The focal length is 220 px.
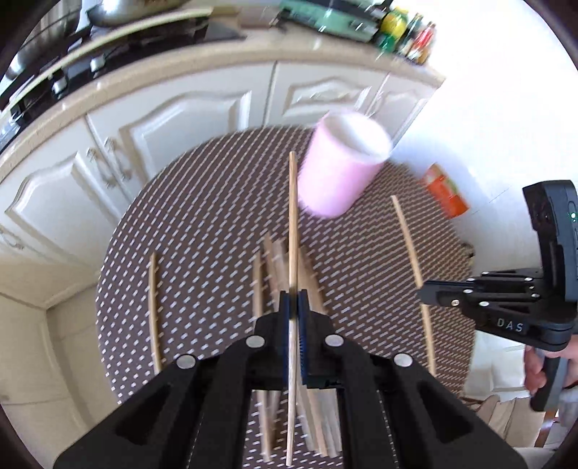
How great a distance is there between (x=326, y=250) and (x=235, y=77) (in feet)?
1.28

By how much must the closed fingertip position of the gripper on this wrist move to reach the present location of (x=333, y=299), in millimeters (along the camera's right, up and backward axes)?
(47, -29, -103)

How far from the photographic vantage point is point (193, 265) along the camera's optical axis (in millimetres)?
216

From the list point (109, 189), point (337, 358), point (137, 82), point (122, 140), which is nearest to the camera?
point (337, 358)

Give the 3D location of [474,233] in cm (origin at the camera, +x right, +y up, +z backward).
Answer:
(88.9, 4.0, -80.3)

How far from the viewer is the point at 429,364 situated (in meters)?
0.22

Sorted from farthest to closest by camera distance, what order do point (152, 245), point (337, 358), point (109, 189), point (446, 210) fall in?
1. point (446, 210)
2. point (109, 189)
3. point (152, 245)
4. point (337, 358)

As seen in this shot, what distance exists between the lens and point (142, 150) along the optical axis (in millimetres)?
388

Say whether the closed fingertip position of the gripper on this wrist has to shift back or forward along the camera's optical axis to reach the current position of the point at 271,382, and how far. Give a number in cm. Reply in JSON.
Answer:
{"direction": "back", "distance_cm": 6.4}

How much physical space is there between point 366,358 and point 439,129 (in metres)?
1.11

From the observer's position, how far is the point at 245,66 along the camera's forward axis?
1.107 feet

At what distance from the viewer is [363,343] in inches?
8.63

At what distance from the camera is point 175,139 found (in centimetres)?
42.0

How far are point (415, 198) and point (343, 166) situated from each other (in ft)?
0.69

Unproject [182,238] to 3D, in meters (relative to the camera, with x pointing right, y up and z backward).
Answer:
(-0.119, 0.003, -0.224)

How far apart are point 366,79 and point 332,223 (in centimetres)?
54.9

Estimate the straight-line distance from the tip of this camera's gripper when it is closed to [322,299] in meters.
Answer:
0.11

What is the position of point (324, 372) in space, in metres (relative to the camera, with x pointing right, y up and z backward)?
(0.012, -0.046, -0.068)

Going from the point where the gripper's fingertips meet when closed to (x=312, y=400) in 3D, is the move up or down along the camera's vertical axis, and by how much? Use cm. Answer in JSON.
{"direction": "down", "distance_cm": 12.5}

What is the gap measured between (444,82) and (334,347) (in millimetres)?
1127

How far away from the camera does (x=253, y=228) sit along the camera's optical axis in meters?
0.25

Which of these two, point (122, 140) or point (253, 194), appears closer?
point (253, 194)

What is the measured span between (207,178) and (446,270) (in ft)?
1.23

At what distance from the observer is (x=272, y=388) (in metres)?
0.07

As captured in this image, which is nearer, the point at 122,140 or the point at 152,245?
the point at 152,245

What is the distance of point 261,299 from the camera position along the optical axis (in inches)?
8.55
